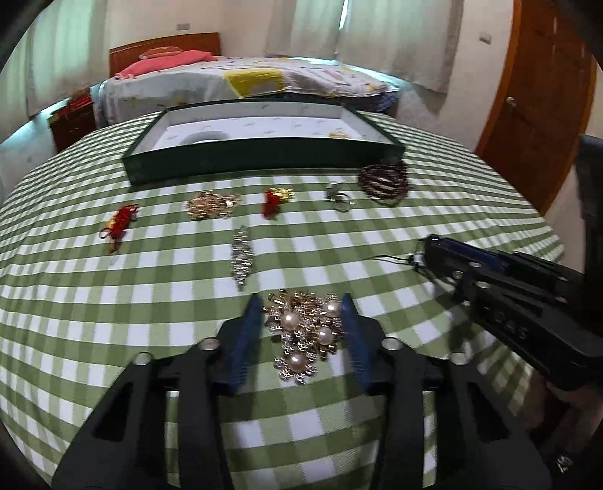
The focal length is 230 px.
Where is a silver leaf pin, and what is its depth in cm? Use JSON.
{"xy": [241, 259], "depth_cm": 14.4}
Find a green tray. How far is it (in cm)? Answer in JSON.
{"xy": [263, 158], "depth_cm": 22.0}
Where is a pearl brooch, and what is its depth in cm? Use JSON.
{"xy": [306, 336], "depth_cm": 11.3}
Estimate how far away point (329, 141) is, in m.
0.223
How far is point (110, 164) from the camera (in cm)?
22.6
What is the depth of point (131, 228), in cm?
15.4
